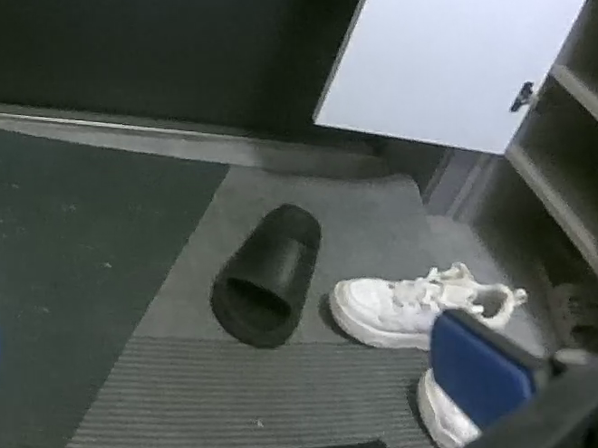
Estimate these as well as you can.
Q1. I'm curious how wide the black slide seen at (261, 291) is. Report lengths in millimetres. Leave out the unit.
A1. 116

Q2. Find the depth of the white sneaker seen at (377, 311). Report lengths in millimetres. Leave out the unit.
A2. 892

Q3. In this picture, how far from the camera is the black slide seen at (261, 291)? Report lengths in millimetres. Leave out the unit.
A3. 911

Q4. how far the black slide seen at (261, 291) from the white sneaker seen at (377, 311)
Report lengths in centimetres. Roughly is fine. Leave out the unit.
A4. 16

